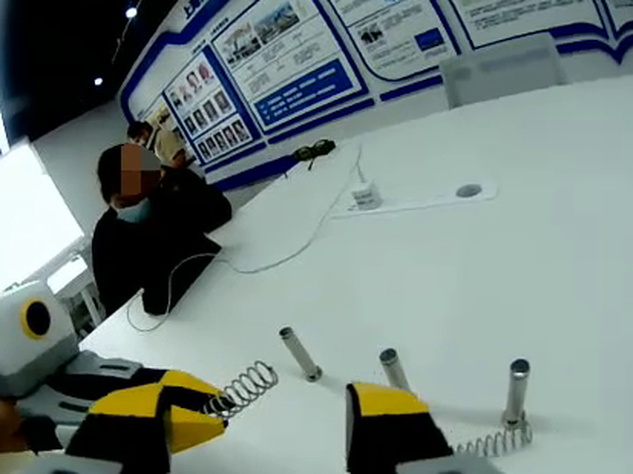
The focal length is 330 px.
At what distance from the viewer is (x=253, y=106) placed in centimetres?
282.6

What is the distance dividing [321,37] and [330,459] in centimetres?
248.7

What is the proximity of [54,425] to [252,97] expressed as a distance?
9.979 feet

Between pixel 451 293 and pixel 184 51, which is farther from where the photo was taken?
pixel 184 51

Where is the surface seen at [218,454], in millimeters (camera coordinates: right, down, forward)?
(-75, 188, 221)

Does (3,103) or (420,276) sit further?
(3,103)

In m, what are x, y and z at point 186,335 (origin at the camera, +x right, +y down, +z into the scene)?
(-0.189, 0.147, 0.433)

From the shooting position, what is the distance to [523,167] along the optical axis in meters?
0.410

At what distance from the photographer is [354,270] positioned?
0.399 metres

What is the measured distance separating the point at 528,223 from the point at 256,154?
10.353 feet

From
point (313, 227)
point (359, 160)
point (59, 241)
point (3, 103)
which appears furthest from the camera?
point (59, 241)

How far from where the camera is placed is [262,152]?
3.165 meters

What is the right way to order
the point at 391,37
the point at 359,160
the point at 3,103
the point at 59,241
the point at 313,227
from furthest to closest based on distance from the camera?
the point at 59,241
the point at 3,103
the point at 391,37
the point at 359,160
the point at 313,227

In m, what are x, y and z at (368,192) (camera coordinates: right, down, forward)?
(0.085, -0.071, 0.512)

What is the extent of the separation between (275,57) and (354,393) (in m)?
2.760

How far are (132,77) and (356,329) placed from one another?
15.273ft

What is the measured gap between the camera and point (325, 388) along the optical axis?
254mm

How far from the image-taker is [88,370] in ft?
0.541

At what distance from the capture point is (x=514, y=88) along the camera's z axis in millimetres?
773

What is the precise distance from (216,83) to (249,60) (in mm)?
540

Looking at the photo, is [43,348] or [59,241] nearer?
[43,348]

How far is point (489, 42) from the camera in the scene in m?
1.501

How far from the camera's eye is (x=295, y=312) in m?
0.375
